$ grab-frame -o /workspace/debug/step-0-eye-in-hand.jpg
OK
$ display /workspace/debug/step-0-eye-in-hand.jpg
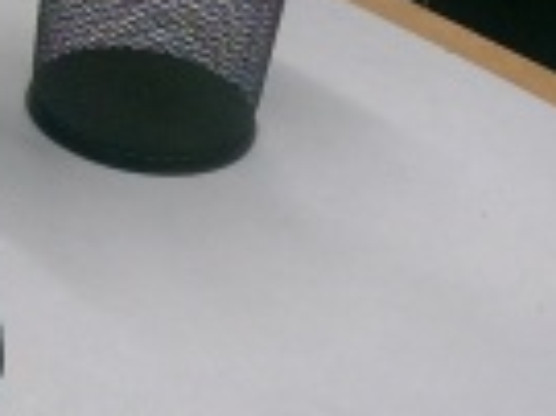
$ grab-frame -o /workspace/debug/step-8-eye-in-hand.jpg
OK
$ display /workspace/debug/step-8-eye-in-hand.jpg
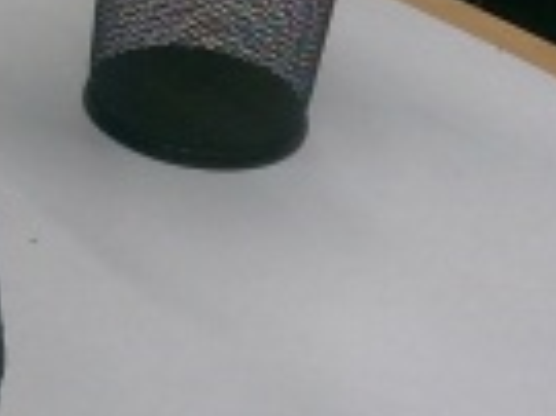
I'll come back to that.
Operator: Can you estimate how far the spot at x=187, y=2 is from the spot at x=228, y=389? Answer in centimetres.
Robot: 11.9 centimetres
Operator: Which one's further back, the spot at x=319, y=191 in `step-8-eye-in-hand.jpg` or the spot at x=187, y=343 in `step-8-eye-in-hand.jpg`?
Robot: the spot at x=319, y=191 in `step-8-eye-in-hand.jpg`
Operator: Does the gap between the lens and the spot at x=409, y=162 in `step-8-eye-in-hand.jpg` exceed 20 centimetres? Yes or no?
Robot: yes
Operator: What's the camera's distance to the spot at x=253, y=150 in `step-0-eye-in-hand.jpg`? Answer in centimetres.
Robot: 33.0 centimetres
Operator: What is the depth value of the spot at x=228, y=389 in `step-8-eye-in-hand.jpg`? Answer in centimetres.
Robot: 22.4 centimetres
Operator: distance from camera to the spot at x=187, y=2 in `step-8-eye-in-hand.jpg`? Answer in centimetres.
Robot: 27.3 centimetres
